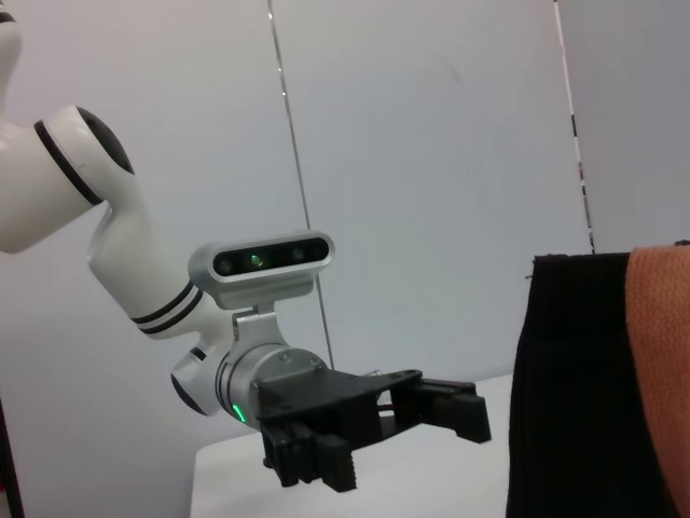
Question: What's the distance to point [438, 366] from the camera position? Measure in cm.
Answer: 89.2 centimetres.

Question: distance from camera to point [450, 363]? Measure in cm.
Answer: 89.5 centimetres.

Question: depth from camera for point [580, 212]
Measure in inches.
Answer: 36.4 inches.

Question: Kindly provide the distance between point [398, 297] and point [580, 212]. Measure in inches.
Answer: 11.4 inches.

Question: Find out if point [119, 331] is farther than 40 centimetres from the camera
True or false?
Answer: True.

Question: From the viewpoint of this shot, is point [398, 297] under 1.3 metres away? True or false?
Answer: True.

